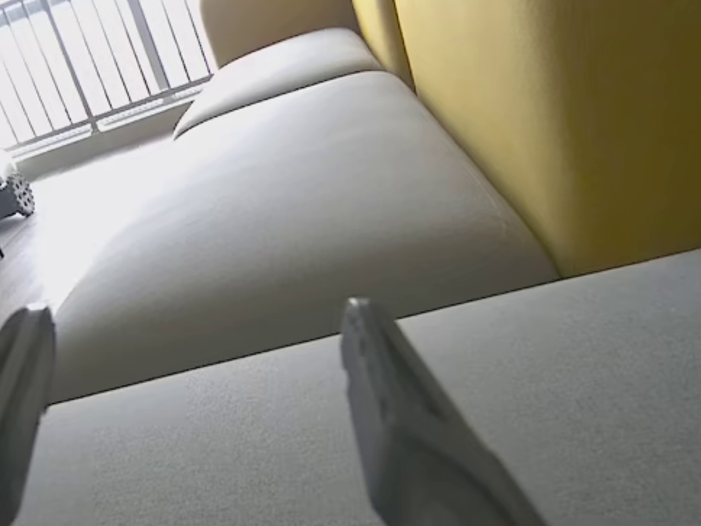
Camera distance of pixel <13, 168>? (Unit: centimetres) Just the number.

271.3

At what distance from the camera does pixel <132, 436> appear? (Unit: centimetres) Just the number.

46.9

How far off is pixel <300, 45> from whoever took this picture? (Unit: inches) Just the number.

82.2

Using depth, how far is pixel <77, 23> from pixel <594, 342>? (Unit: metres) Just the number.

3.207

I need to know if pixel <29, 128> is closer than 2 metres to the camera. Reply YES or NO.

NO

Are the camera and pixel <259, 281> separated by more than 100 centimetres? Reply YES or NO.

NO

